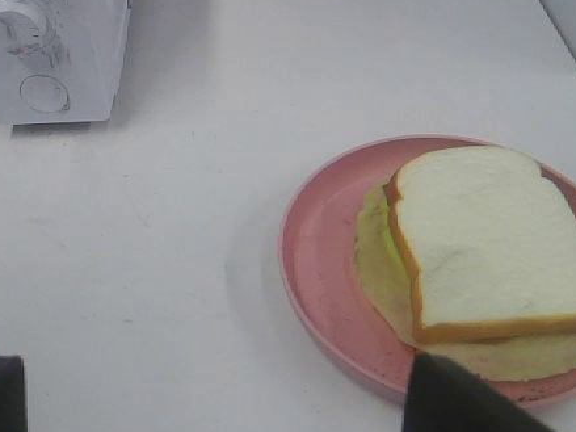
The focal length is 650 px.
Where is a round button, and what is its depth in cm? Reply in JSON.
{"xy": [42, 92], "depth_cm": 49.7}
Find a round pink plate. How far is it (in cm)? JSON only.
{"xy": [328, 300], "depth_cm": 41.4}
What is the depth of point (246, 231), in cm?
46.3
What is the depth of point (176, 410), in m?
0.379
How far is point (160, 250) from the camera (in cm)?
45.6
